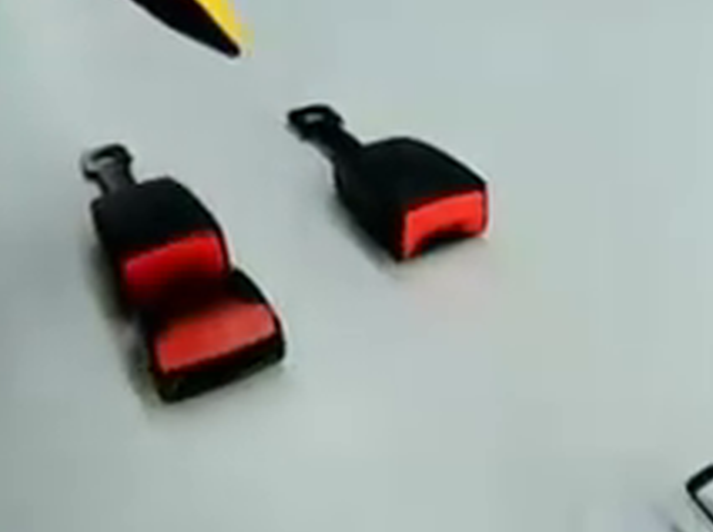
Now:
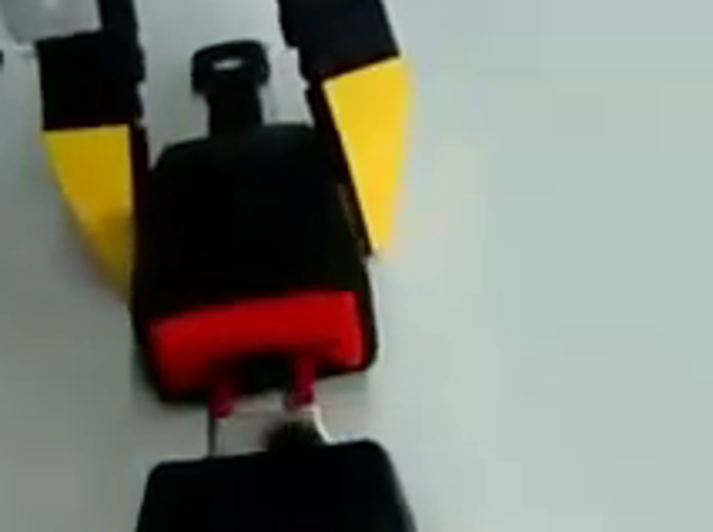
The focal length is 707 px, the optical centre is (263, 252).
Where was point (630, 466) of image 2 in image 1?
[606, 231]
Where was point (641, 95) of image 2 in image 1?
[521, 99]
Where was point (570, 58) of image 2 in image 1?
[475, 90]
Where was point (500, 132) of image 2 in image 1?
[464, 130]
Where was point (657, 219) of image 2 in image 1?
[560, 148]
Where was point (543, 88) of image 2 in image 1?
[471, 106]
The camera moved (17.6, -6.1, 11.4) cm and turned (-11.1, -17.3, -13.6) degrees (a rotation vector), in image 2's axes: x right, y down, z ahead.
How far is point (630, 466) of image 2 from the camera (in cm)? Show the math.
In image 1: (606, 231)
Lens distortion: too large to triangulate
Estimated depth ≈ 13.4 cm
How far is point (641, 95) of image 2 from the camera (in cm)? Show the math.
In image 1: (521, 99)
Lens distortion: too large to triangulate
Estimated depth ≈ 22.1 cm
